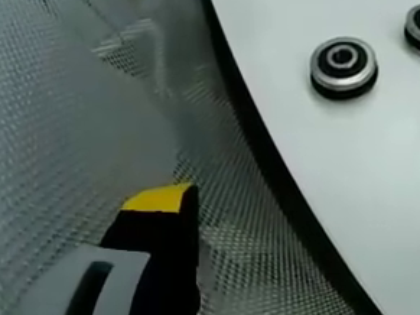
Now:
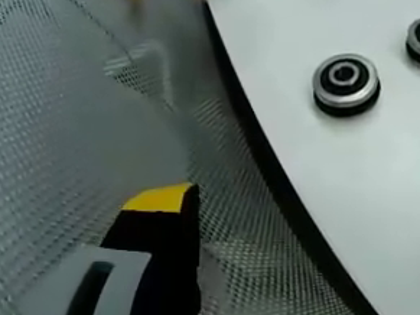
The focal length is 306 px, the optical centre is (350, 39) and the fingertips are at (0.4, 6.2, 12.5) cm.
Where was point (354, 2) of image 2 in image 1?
out of view
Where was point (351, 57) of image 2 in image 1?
[349, 40]
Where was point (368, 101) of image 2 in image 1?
[366, 84]
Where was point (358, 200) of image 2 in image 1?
[354, 187]
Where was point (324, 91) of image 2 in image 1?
[321, 73]
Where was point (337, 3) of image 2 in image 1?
out of view
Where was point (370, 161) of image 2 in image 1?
[366, 148]
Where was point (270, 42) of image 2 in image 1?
[267, 23]
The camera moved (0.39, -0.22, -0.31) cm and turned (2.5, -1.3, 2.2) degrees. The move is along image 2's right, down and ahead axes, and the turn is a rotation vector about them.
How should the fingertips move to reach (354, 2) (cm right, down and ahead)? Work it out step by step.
Match in image 1: out of view, so can't triangulate
Depth ≈ 28.0 cm
Right of the camera = (x - centre x) × depth / focal length = (354 - 350) × 28.0 / 306 = 0.4 cm
Down from the camera = (y - centre y) × depth / focal length = (2 - 39) × 28.0 / 306 = -3.4 cm
From the fingertips = (right, down, depth) - fingertips = (0.4, -3.4, 28.0) - (0.4, 6.2, 12.5) = (0.0, -9.6, 15.5) cm
Between the fingers? no
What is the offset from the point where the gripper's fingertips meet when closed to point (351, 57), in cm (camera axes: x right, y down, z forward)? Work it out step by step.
Match in image 1: (349, 40)
Lens distortion: small
Without the rotation = (349, 40) rotated by (-2.5, 1.3, -2.2) degrees = (356, 53)
Disparity in x = 356 - 351 = 5 px, too small to triangulate
Depth ≈ 20.6 cm
Right of the camera = (x - centre x) × depth / focal length = (351 - 350) × 20.6 / 306 = 0.1 cm
Down from the camera = (y - centre y) × depth / focal length = (57 - 39) × 20.6 / 306 = 1.2 cm
From the fingertips = (right, down, depth) - fingertips = (0.1, 1.2, 20.6) - (0.4, 6.2, 12.5) = (-0.3, -5.0, 8.1) cm
Between the fingers? no
